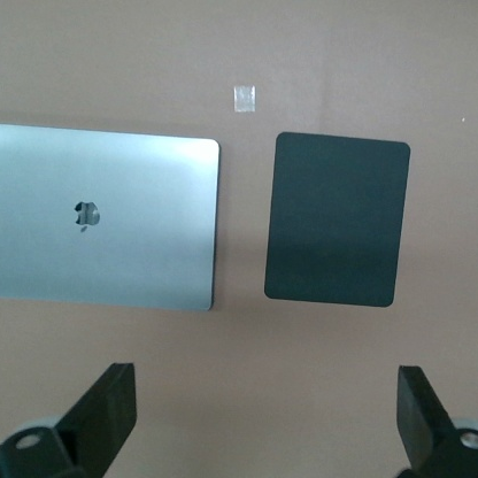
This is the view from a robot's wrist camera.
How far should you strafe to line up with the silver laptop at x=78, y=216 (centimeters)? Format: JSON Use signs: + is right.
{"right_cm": -25.1}
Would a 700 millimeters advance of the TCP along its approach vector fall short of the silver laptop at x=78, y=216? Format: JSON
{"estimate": false}
